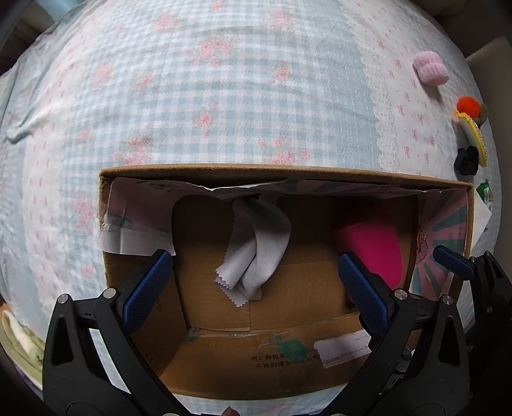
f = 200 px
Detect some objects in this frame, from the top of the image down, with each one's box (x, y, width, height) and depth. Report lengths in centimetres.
1. cardboard box: [99, 164, 374, 236], 15.6 cm
2. gray cloth: [215, 195, 76, 112], 15.7 cm
3. bright pink object: [334, 219, 69, 70], 15.3 cm

